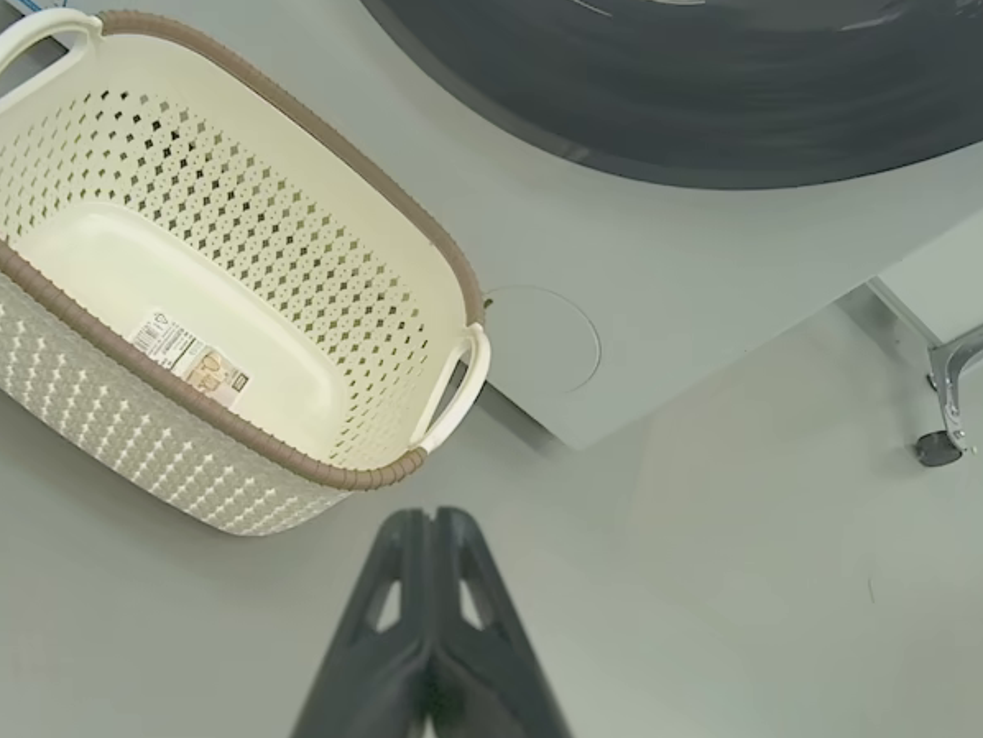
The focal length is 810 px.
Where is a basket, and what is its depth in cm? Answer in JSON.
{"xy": [35, 334], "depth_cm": 38.6}
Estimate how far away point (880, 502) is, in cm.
103.0
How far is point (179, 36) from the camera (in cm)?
47.6
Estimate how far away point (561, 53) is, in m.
0.419
